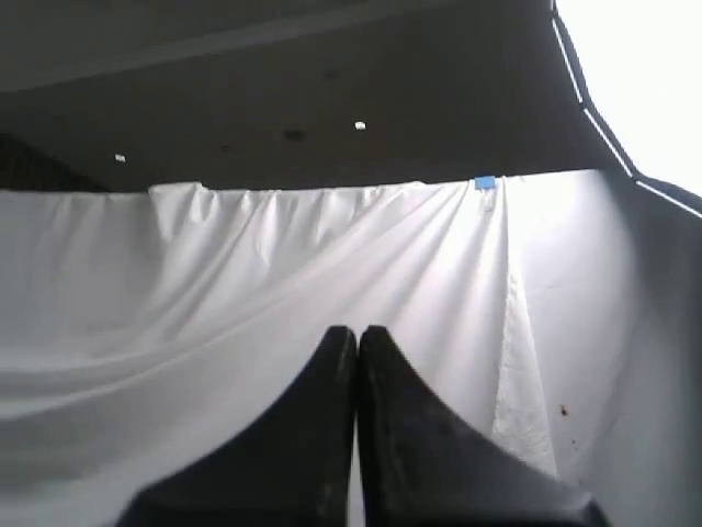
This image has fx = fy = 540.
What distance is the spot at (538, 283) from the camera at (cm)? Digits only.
120.9

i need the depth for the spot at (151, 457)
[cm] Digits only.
130.8

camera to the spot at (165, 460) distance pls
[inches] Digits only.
51.1

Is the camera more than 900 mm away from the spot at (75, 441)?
Yes.

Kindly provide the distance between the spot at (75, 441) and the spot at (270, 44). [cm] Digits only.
179.7

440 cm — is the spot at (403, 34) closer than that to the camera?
Yes.

